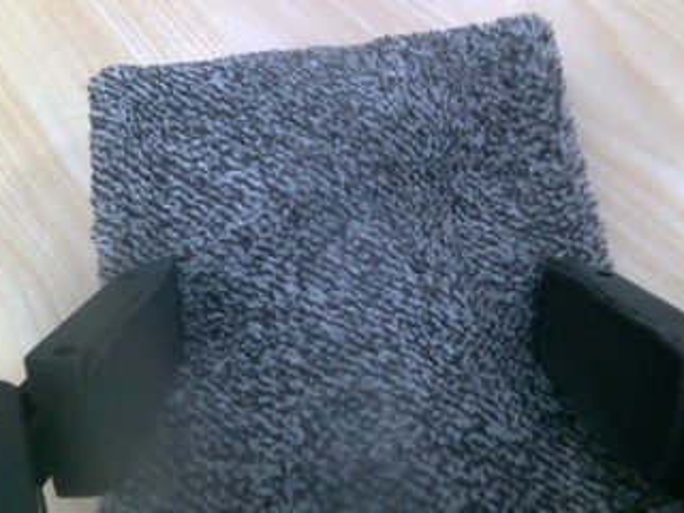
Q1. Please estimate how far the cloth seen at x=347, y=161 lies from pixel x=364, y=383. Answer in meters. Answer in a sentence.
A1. A string stretched from the cloth seen at x=347, y=161 to pixel x=364, y=383 would measure 0.043 m.

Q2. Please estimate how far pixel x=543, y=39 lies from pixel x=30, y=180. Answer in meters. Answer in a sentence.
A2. A string stretched from pixel x=543, y=39 to pixel x=30, y=180 would measure 0.132 m.

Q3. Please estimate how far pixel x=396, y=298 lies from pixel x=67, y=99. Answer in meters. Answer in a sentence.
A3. A string stretched from pixel x=396, y=298 to pixel x=67, y=99 would measure 0.114 m.

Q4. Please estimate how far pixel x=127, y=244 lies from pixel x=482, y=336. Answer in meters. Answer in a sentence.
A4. A string stretched from pixel x=127, y=244 to pixel x=482, y=336 would measure 0.071 m.

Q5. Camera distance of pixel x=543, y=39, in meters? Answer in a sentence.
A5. The distance between the lens and pixel x=543, y=39 is 0.100 m.

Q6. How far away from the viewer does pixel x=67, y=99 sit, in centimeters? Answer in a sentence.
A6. Relative to the camera, pixel x=67, y=99 sits at a depth of 13.1 cm.

